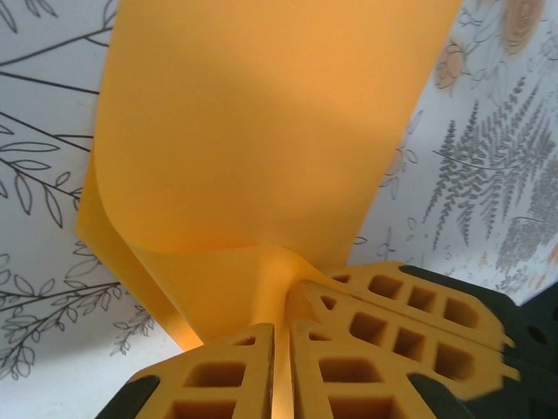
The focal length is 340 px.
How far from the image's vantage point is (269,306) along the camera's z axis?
0.112 m

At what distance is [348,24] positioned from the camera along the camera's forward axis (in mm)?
98

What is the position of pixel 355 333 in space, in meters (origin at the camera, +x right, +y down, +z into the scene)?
(0.025, 0.038, 0.107)

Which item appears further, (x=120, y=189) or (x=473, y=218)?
(x=473, y=218)

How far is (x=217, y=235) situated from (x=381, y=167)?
0.230 feet

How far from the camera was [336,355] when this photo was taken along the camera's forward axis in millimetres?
71

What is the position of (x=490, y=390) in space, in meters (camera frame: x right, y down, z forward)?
(0.054, 0.045, 0.085)

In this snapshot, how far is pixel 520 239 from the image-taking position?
0.280 metres

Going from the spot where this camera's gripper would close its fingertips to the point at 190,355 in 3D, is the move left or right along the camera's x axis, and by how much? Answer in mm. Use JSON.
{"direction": "left", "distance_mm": 20}

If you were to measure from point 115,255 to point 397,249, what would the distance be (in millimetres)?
125

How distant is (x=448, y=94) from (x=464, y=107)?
0.017m

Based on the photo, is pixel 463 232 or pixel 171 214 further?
pixel 463 232

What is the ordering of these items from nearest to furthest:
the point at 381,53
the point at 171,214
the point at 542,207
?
1. the point at 171,214
2. the point at 381,53
3. the point at 542,207

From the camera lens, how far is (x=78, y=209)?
2.89 inches

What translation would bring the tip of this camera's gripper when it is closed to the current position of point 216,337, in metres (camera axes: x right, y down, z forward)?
(-0.019, 0.003, 0.009)

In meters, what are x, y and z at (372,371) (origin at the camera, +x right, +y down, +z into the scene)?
(0.019, 0.032, 0.068)

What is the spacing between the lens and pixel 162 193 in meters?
0.084

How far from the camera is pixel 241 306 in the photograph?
0.345 feet

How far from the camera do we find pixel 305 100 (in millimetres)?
99

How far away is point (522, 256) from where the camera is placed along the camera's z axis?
0.987 ft

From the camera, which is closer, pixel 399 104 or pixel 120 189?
pixel 120 189

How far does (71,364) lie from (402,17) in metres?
0.138

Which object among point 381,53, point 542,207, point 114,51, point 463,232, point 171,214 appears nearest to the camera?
point 114,51

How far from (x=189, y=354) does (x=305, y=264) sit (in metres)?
0.055

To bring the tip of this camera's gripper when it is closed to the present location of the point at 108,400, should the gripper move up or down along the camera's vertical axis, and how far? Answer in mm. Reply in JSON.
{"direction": "down", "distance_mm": 19}

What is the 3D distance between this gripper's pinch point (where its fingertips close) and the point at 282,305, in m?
0.023

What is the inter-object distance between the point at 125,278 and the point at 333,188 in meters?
0.072
